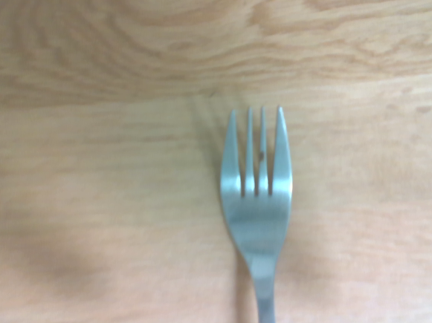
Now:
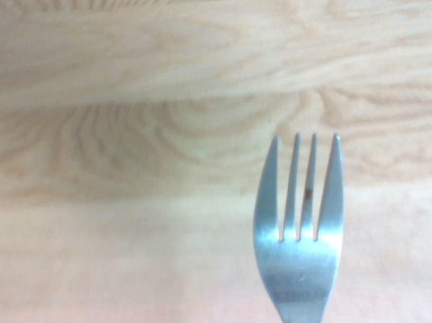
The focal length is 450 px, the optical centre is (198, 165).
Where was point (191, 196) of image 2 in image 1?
[149, 97]
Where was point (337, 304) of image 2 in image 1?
[322, 220]
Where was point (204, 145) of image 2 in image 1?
[164, 35]
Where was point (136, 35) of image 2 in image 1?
out of view
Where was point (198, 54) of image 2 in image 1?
out of view
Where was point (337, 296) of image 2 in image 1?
[322, 211]
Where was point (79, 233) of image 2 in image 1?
[17, 143]
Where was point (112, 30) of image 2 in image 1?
out of view
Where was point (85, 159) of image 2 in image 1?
[22, 55]
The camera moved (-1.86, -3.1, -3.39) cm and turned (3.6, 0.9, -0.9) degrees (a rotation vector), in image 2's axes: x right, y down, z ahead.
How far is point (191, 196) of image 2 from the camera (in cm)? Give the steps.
Same point in image 1: (149, 97)
Lens distortion: small
With the camera's turn undone = (149, 97) rotated by (-3.6, -0.9, 0.9) degrees = (143, 125)
Parallax in y = 125 - 196 = -71 px
Pixels from centre = 125 - 165 = -40 px
Depth = (focal length · move down - pixels from centre · move ahead) / parallax = (450 · (-3.1) - (-40) · (-3.39)) / (-71) = (-1395 - 135.6) / (-71) = -1530.6 / (-71) = 21.6 cm
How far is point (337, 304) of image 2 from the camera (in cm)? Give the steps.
Same point in image 1: (322, 220)
Lens distortion: small
With the camera's turn undone = (322, 220) rotated by (-3.6, -0.9, 0.9) degrees = (314, 251)
Parallax in y = 251 - 304 = -53 px
Pixels from centre = 251 - 165 = 86 px
Depth = (focal length · move down - pixels from centre · move ahead) / parallax = (450 · (-3.1) - 86 · (-3.39)) / (-53) = (-1395 - (-291.54)) / (-53) = -1103.46 / (-53) = 20.8 cm
